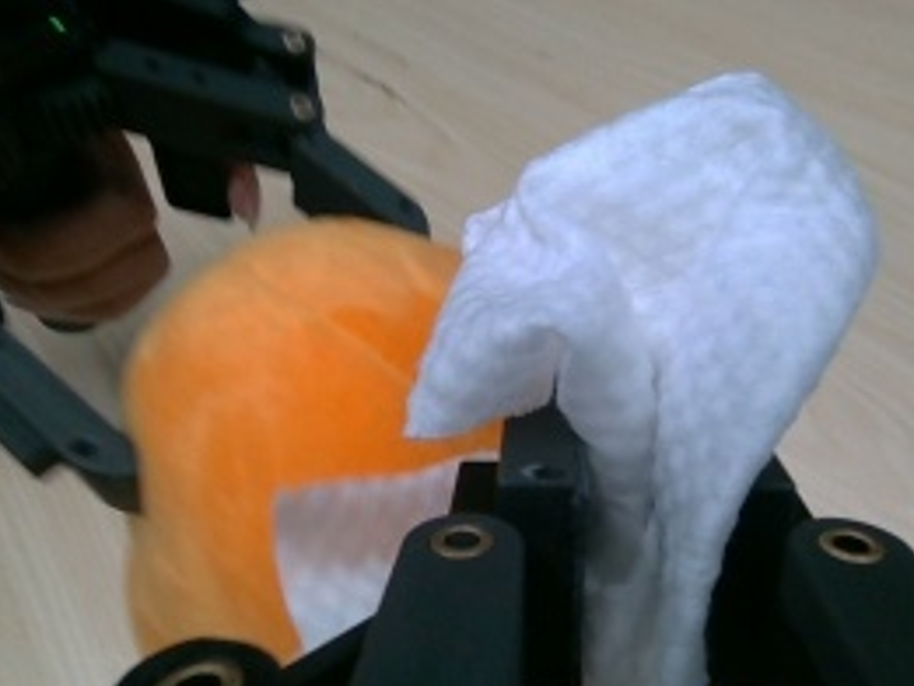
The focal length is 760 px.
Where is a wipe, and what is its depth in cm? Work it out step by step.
Position in the image: (670, 327)
Edges: (434, 333), (771, 454)
Size in pixels = √((771 - 434)² + (454 - 333)²) = 358 px
Real size ≈ 4.0 cm
Depth = focal length × real size / size in pixels = 760 × 4.0 / 358 = 8.5 cm
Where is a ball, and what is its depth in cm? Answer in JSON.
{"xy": [250, 400], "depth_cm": 10.5}
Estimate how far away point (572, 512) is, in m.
0.074
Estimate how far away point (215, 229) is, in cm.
33.5
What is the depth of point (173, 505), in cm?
12.7
